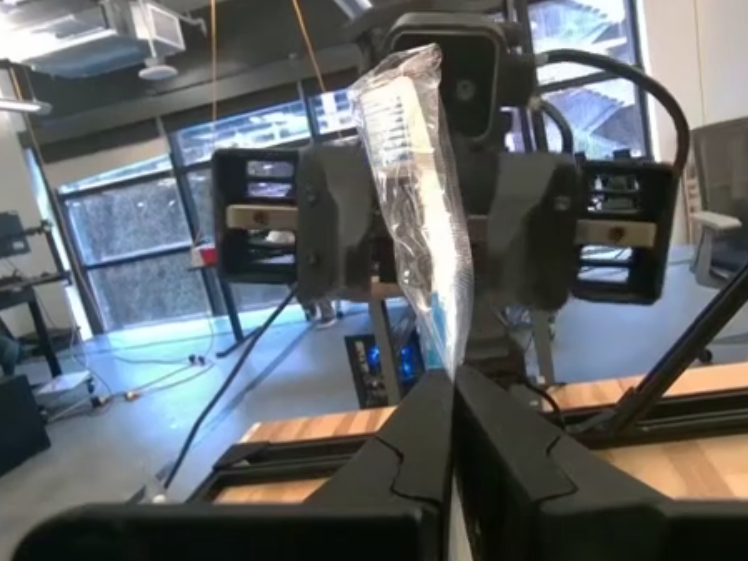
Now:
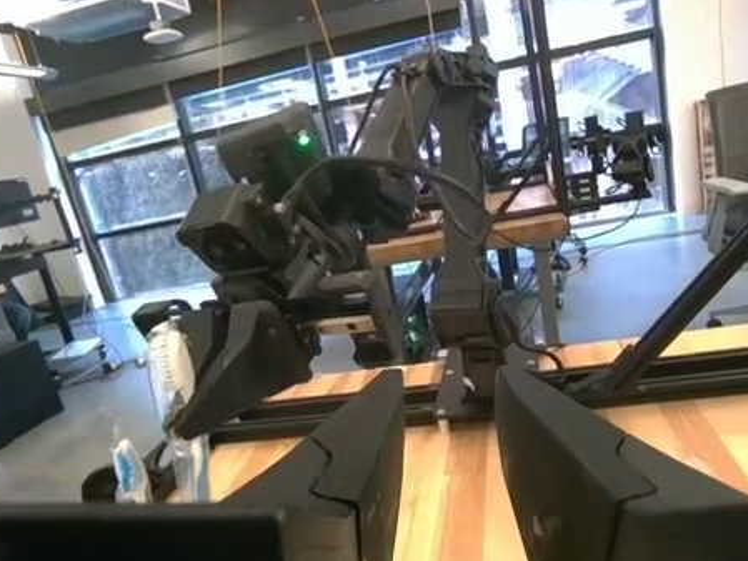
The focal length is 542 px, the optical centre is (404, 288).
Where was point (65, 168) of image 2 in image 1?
[56, 201]
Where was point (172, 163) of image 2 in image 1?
[161, 194]
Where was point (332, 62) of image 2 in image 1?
[323, 96]
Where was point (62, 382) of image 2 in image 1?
[48, 416]
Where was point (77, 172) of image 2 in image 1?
[67, 203]
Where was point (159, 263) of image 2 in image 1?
[146, 294]
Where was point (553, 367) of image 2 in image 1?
[552, 405]
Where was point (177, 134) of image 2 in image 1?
[168, 165]
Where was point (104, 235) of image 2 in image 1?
[93, 267]
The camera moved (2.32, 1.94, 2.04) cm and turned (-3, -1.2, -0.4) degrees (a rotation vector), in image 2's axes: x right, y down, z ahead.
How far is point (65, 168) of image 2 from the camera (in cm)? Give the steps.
Same point in image 1: (56, 201)
Lens distortion: small
With the camera's turn undone = (56, 201) rotated by (3, 1.2, 0.4) degrees = (69, 171)
Parallax in x = 69 - 65 = 4 px, too small to triangulate
Estimated depth ≈ 495.9 cm
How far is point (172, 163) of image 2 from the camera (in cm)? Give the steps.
Same point in image 1: (161, 194)
Lens distortion: small
With the camera's turn undone = (161, 194) rotated by (3, 1.2, 0.4) degrees = (173, 164)
Parallax in x = 173 - 172 = 1 px, too small to triangulate
Estimated depth ≈ 483.1 cm
